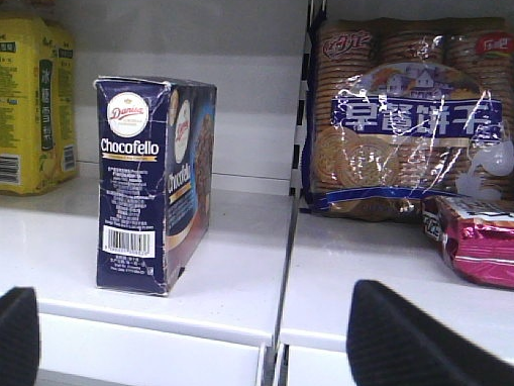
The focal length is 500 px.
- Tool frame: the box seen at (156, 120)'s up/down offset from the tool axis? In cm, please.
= up: 1.5
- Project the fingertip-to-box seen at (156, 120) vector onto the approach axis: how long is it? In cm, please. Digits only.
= 15.8
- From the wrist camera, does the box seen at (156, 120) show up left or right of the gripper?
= left
